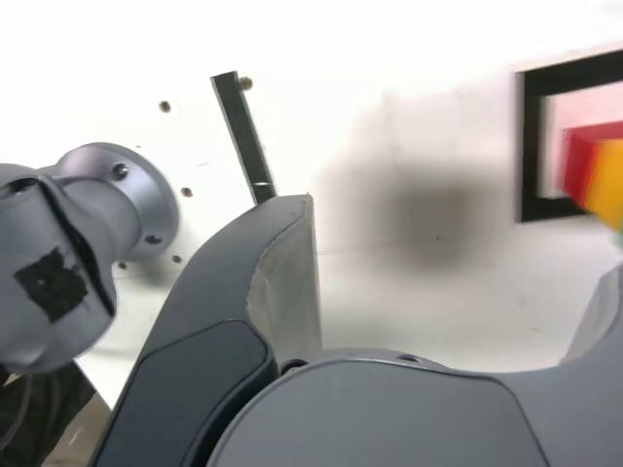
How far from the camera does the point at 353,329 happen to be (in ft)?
1.157

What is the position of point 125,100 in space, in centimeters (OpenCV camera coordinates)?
(-13.3, -9.7, 27.3)

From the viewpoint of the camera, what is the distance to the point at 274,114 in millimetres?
263

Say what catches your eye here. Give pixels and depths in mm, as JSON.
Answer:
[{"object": "red cube", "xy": [580, 171], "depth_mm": 225}]

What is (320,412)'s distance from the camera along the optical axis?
0.055m

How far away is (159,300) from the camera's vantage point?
0.370 metres

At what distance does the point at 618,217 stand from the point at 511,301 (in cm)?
12.1

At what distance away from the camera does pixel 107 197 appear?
0.274 meters

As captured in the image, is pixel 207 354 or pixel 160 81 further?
pixel 160 81

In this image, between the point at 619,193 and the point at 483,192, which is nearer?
the point at 619,193

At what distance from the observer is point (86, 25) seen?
9.89 inches

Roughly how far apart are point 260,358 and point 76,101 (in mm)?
294

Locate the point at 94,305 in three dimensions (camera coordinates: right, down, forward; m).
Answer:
(-0.140, 0.047, 0.247)

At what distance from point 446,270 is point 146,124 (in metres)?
0.258

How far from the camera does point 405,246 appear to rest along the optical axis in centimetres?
30.1

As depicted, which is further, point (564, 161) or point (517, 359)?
point (517, 359)

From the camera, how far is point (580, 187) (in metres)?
0.228

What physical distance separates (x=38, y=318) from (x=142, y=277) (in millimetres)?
144
